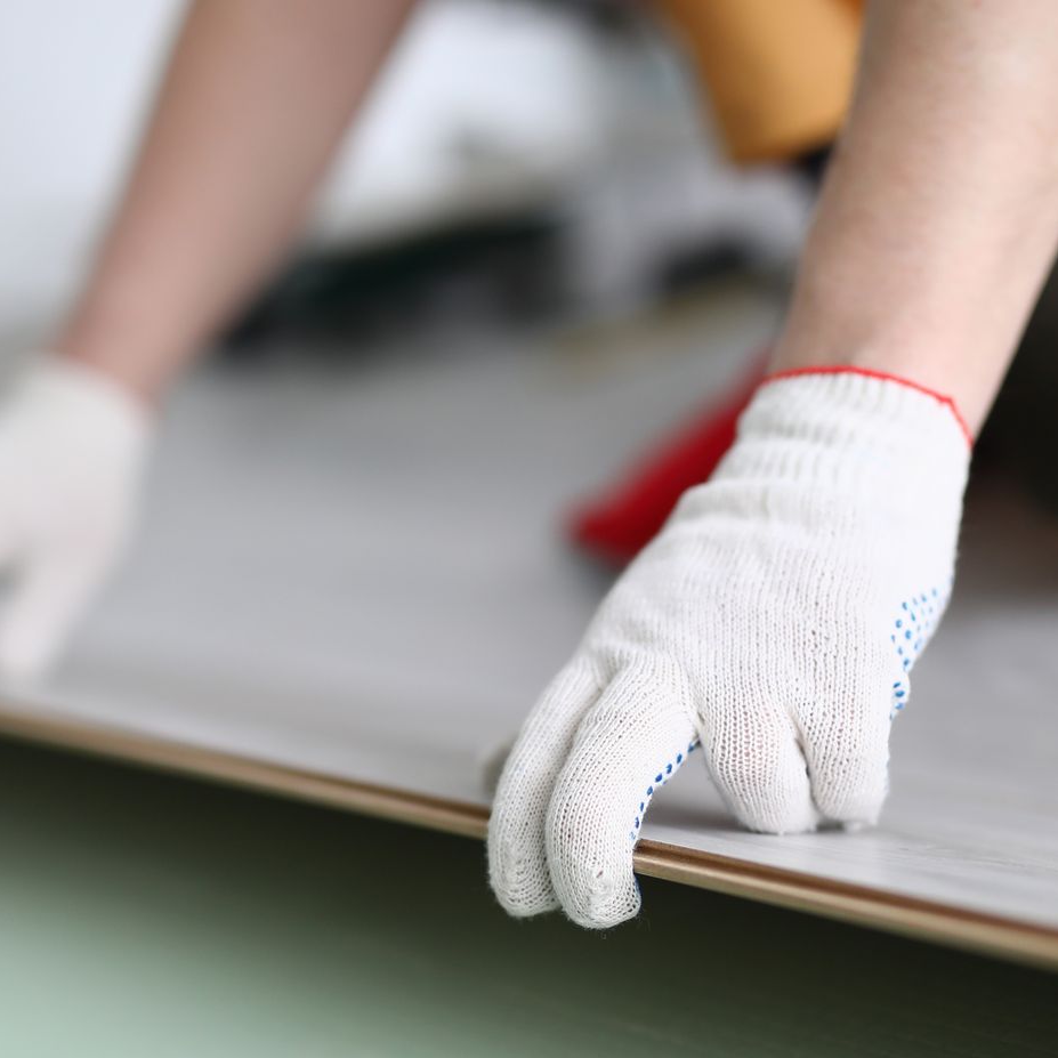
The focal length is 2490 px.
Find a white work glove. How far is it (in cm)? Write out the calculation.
Position in the image: (746, 645)
Edge pixels: (519, 917), (944, 400)
Size in pixels = √((944 - 519)² + (917 - 400)²) = 669 px
Actual size ≈ 17.0 cm
Depth = focal length · actual size / size in pixels = 2490 · 17.0 / 669 = 63.3 cm
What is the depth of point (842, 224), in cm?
66.3
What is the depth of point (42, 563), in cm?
92.0
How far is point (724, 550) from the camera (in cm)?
64.9
